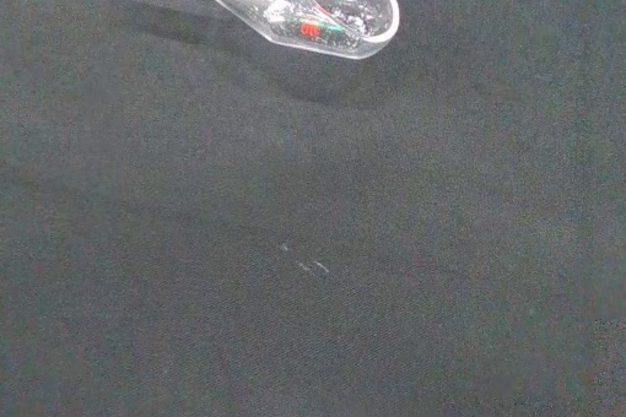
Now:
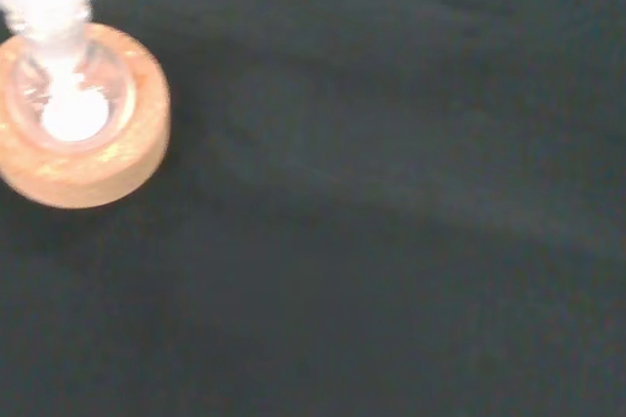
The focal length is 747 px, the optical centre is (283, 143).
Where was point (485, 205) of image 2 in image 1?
[320, 416]
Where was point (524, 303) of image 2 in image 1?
out of view
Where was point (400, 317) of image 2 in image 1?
out of view
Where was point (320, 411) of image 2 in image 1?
out of view
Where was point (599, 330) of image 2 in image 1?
out of view
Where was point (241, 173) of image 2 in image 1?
out of view
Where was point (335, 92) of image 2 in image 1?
[104, 236]
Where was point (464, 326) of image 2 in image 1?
out of view
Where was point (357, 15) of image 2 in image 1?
[154, 113]
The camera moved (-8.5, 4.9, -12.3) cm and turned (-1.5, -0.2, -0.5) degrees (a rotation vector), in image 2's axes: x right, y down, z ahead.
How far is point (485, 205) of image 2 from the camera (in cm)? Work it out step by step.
Match in image 1: (320, 416)
Lens distortion: small
Corrected for the turn = (320, 416) rotated by (1.5, 0.2, 0.5) degrees = (320, 394)
Shift in y = 394 - 205 = 189 px
Pixels from centre = 394 - 143 = 251 px
Depth = (focal length × move down - pixels from centre × move ahead) / shift = (747 × 4.9 - 251 × (-12.3)) / 189 = (3660.3 - (-3087.3)) / 189 = 6747.6 / 189 = 35.7 cm
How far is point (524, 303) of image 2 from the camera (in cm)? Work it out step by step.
Match in image 1: out of view, so can't triangulate
Estimated depth ≈ 34.2 cm
